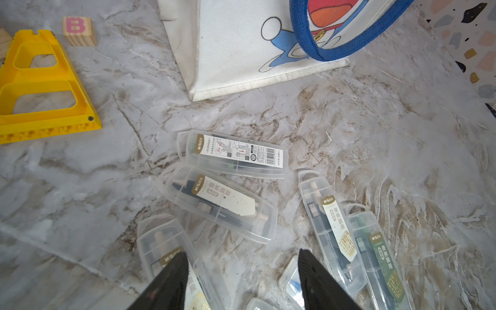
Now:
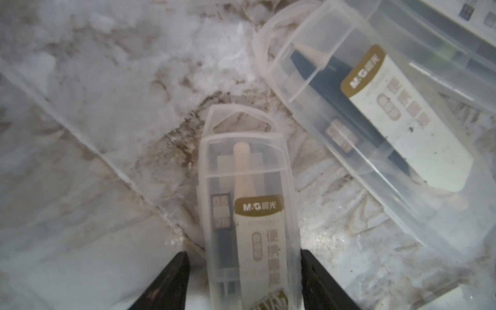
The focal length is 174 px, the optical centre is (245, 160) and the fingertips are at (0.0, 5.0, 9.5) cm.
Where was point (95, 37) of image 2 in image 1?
[76, 203]
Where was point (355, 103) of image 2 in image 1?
[199, 195]
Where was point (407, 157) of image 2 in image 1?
[227, 208]
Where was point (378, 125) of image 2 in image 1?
[211, 200]
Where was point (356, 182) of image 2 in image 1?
[221, 225]
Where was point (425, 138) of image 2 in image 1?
[231, 198]
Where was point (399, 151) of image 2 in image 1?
[223, 207]
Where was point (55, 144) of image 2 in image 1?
[48, 267]
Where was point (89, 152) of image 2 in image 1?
[71, 263]
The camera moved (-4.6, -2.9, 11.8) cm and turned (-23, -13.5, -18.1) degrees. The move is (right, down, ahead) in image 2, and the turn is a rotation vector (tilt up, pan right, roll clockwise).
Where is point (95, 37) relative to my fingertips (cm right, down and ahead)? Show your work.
Same point in image 1: (76, 203)
Lens distortion: small, but non-square pixels can throw off triangulation
Depth by eye ≈ 8.3 cm
Right of the camera ≈ -7.1 cm
Down from the camera ≈ -5.6 cm
From the fingertips = (right, down, depth) - fingertips = (-7.1, -5.6, 8.3) - (0.0, 5.0, 9.5) = (-7.1, -10.6, -1.2) cm
Between the fingers? no
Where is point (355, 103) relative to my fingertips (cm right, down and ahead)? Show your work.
Same point in image 1: (199, 195)
Lens distortion: small
Corrected for the turn = (199, 195) rotated by (23, 13.5, 18.1) degrees = (243, 116)
Shift in x = 243 - 355 = -112 px
Pixels from centre = 243 - 245 = -2 px
Depth = (focal length · move right - pixels from centre · move ahead) / shift = (174 · (-4.6) - (-2) · 11.8) / (-112) = (-800.4 - (-23.6)) / (-112) = -776.8 / (-112) = 6.9 cm
Right of the camera ≈ 4.4 cm
Down from the camera ≈ -2.1 cm
From the fingertips = (right, down, depth) - fingertips = (4.4, -2.1, 6.9) - (0.0, 5.0, 9.5) = (4.4, -7.1, -2.6) cm
Between the fingers? no
